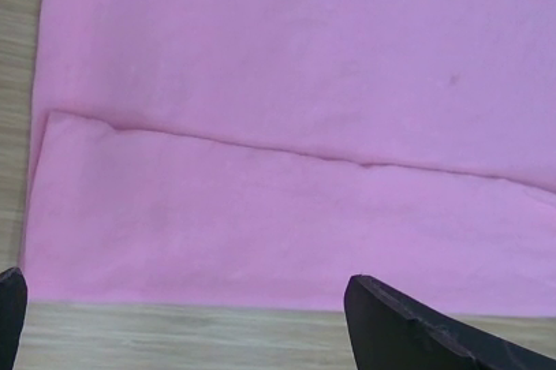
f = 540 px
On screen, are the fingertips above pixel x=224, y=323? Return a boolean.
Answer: true
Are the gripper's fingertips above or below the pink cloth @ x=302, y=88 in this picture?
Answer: below
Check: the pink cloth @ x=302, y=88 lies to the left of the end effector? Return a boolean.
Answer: false
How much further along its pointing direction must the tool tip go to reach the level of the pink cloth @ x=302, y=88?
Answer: 183 mm
